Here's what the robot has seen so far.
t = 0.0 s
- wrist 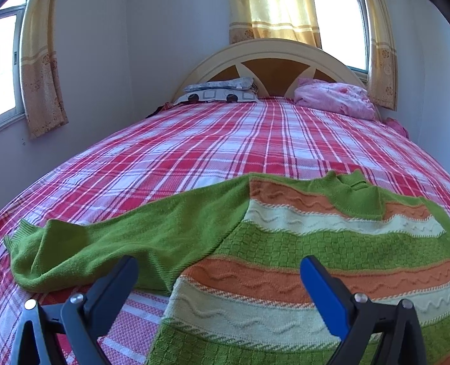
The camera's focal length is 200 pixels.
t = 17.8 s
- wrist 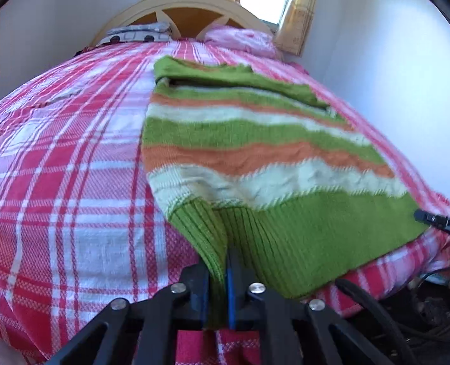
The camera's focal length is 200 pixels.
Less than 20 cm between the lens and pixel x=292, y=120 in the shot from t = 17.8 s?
No
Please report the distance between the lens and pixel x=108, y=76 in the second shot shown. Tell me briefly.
Depth: 31.3 cm.
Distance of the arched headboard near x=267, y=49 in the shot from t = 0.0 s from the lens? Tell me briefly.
118.3 cm or so.
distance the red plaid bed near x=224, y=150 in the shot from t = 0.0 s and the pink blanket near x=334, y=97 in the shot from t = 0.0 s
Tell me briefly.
I get 96.0 cm.
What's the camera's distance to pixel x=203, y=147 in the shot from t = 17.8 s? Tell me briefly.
Roughly 16.9 cm.
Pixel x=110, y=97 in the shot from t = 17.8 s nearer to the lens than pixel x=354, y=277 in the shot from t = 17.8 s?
No
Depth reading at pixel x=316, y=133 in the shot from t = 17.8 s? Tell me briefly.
23.1 cm, roughly.
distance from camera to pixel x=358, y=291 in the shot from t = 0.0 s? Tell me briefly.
That's 11.2 cm.
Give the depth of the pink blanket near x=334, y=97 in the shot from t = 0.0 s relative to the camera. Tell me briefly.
It's roughly 93.6 cm from the lens.
